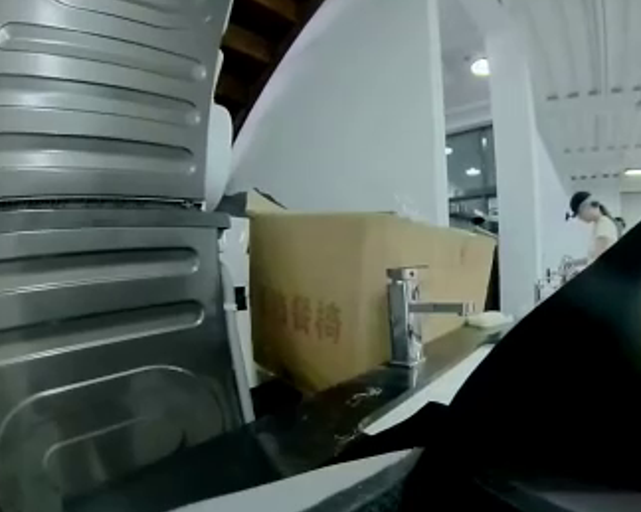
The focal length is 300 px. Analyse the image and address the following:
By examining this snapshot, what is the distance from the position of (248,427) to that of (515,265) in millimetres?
1780

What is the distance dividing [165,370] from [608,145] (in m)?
5.620

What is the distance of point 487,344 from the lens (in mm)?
563

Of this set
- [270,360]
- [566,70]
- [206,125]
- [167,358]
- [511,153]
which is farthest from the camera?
[566,70]

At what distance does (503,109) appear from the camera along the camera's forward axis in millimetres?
1651

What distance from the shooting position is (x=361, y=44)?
1441 millimetres

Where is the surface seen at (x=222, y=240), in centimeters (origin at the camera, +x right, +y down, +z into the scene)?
(-19.8, -3.4, 63.5)

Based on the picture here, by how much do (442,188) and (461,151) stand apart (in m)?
4.007

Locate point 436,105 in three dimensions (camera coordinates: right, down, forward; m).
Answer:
(0.437, -0.645, 1.137)

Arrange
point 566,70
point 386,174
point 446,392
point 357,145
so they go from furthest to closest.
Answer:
1. point 566,70
2. point 357,145
3. point 386,174
4. point 446,392

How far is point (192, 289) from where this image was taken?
1.861 feet

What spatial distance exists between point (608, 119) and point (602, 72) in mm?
1125

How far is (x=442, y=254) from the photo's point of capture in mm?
636

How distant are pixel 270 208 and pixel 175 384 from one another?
0.544 meters

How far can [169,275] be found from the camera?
54.0 cm

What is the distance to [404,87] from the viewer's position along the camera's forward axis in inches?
48.30

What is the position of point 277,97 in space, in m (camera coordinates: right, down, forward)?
(-0.317, -1.023, 1.960)

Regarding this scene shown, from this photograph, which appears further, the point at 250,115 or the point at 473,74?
the point at 473,74

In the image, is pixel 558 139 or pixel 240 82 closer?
pixel 240 82

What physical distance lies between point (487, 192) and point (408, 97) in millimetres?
3693

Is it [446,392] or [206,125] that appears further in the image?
[206,125]

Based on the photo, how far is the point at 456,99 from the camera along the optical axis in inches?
138.62

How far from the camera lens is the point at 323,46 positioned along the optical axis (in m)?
1.665
